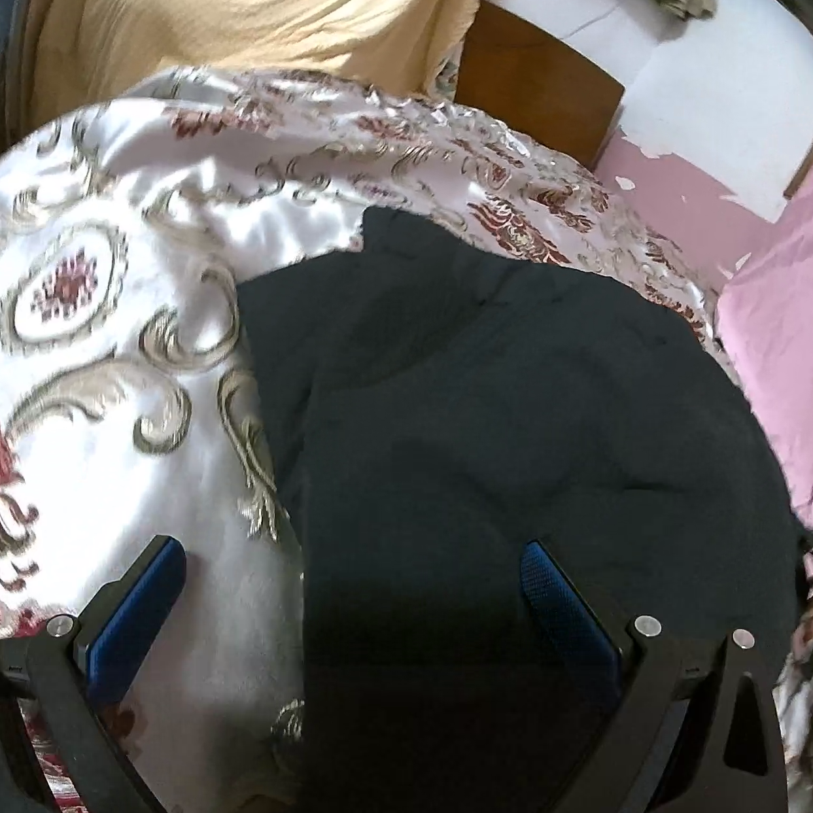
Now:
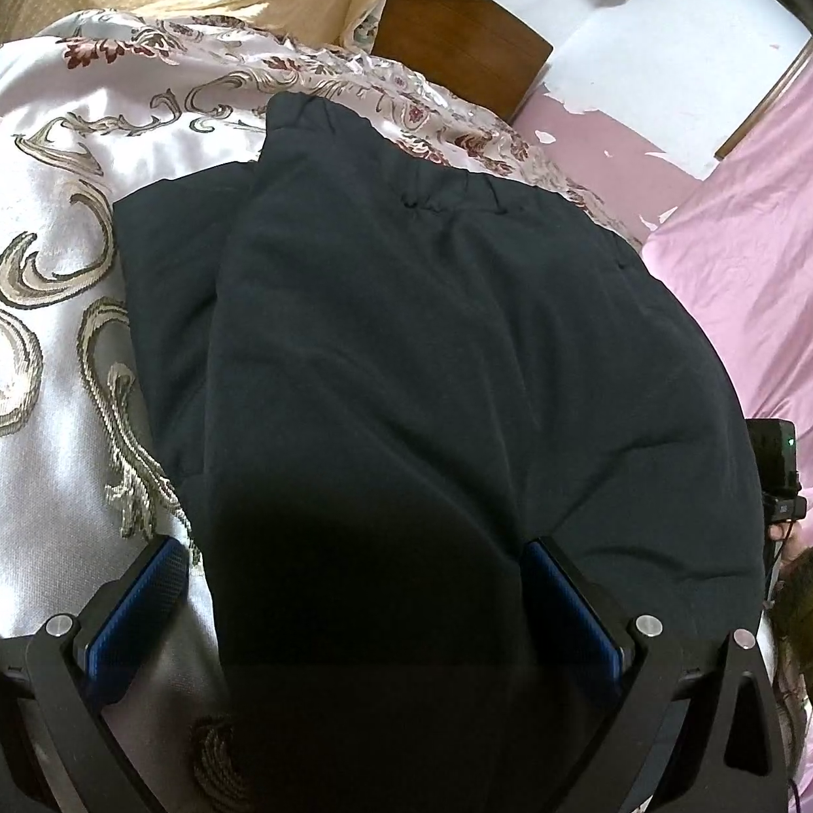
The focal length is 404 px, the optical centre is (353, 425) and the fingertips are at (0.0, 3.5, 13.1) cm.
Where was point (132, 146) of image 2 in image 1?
[244, 217]
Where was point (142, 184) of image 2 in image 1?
[259, 266]
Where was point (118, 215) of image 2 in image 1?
[242, 295]
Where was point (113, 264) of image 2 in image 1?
[240, 336]
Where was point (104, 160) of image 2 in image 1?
[221, 232]
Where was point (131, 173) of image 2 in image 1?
[246, 245]
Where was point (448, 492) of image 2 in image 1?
[492, 525]
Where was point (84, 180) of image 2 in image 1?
[209, 259]
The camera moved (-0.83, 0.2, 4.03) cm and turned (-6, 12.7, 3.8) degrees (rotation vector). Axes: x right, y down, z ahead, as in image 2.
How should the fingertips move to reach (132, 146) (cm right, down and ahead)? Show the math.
In image 1: (244, 217)
Lens distortion: too large to triangulate
Depth ≈ 16.7 cm
Right of the camera ≈ -13.0 cm
Down from the camera ≈ -16.3 cm
From the fingertips = (right, down, depth) - fingertips = (-13.0, -16.3, 16.7) - (0.0, 3.5, 13.1) = (-13.0, -19.8, 3.6) cm
Is that point where the fingertips would close? no
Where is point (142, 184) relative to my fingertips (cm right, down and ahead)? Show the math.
In image 1: (259, 266)
Lens distortion: too large to triangulate
Depth ≈ 15.5 cm
Right of the camera ≈ -10.6 cm
Down from the camera ≈ -12.1 cm
From the fingertips = (right, down, depth) - fingertips = (-10.6, -12.1, 15.5) - (0.0, 3.5, 13.1) = (-10.6, -15.6, 2.4) cm
Is that point where the fingertips would close? no
